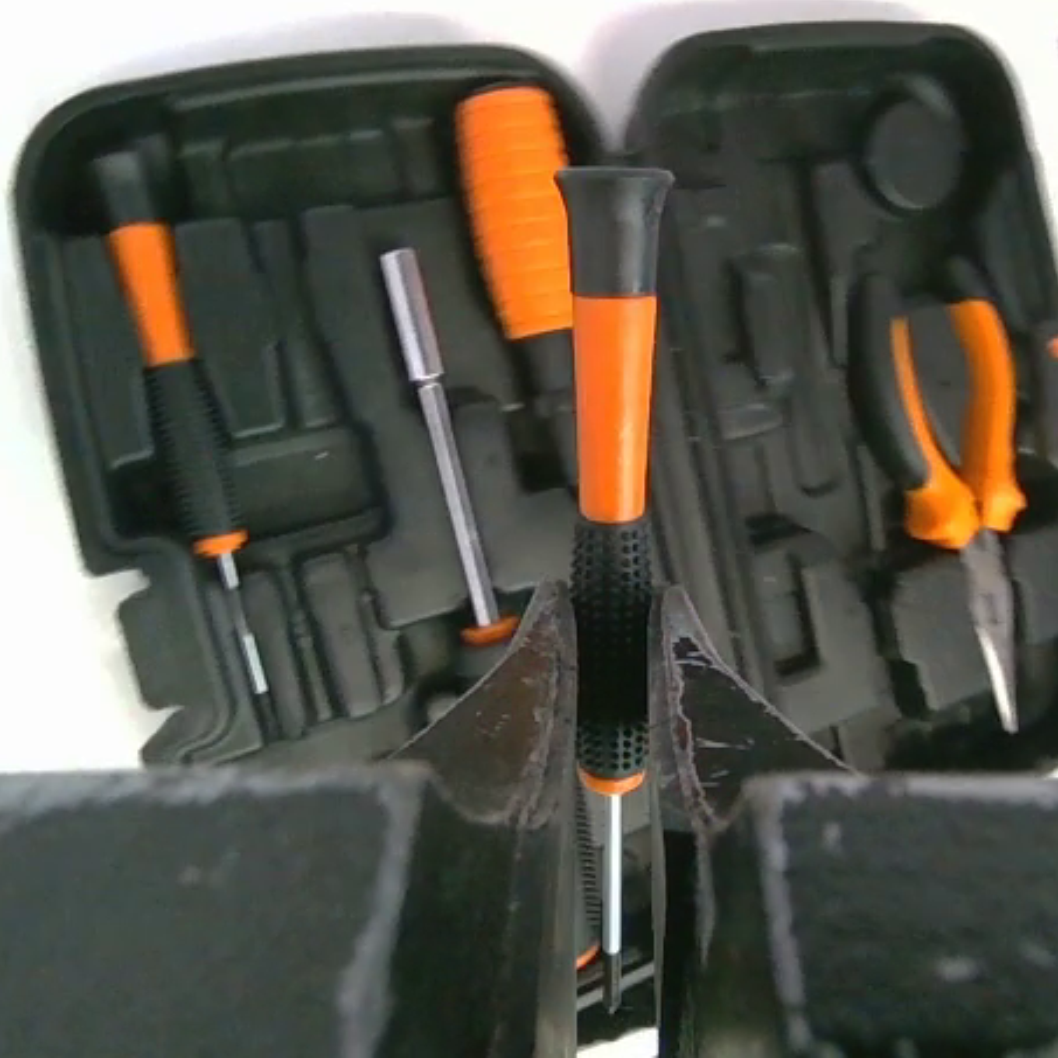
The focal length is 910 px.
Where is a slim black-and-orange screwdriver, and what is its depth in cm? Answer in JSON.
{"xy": [190, 433], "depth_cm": 21.4}
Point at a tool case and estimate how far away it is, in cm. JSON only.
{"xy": [834, 152], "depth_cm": 29.6}
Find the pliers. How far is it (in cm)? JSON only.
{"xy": [958, 510], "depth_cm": 29.6}
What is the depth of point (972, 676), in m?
0.305
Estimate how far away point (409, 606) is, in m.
0.235
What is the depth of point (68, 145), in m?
0.197
